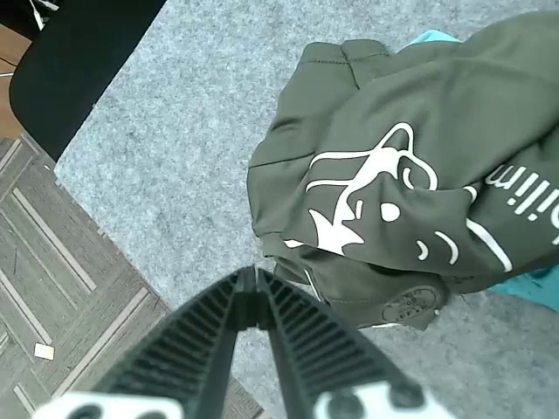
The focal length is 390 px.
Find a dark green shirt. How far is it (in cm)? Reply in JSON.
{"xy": [410, 192], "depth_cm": 18.8}
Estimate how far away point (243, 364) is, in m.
0.303
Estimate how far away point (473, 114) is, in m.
0.192
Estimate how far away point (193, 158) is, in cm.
32.9
